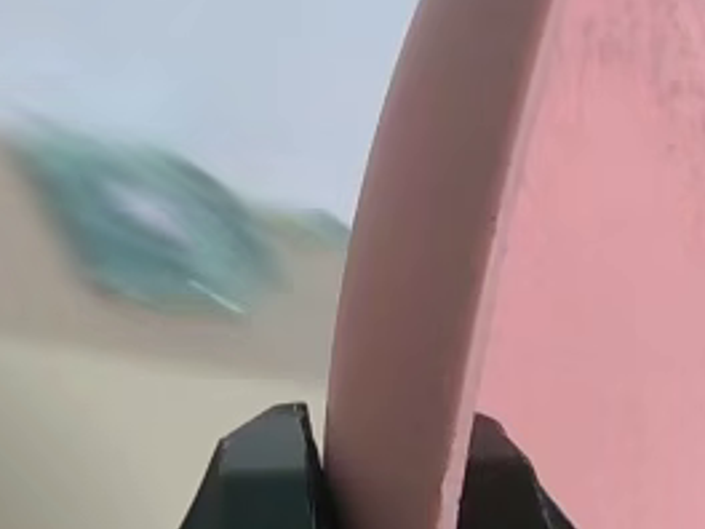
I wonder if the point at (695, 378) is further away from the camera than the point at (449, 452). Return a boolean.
true
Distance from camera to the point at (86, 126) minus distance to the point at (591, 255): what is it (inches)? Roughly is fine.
19
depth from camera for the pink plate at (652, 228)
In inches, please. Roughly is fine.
7
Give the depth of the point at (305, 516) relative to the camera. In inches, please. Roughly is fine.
3
